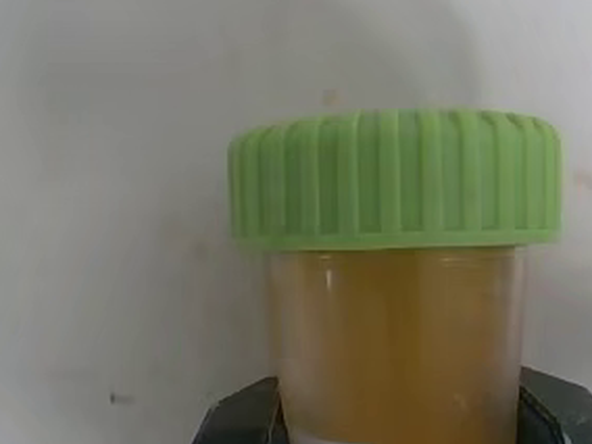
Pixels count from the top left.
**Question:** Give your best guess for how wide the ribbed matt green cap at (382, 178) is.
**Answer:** Around 1.2 centimetres across.

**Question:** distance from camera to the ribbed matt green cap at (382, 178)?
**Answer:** Approximately 7.0 centimetres.

